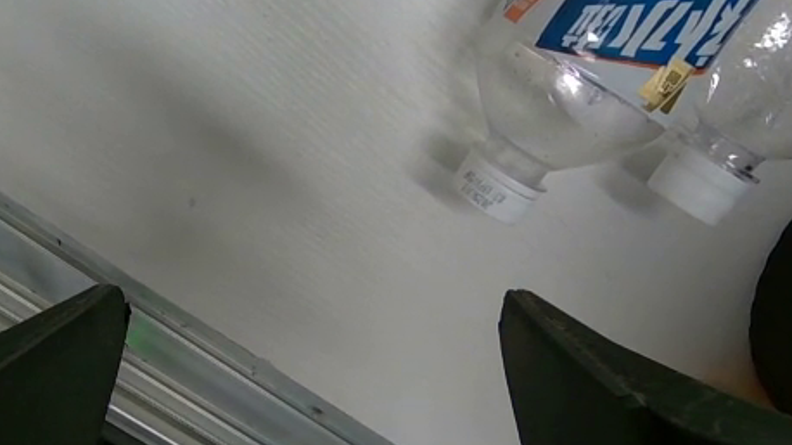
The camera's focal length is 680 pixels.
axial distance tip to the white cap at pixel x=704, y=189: 8.5 cm
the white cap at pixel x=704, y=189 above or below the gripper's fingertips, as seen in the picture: above
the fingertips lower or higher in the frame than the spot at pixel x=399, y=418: higher
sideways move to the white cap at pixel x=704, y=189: right by 14.0 cm
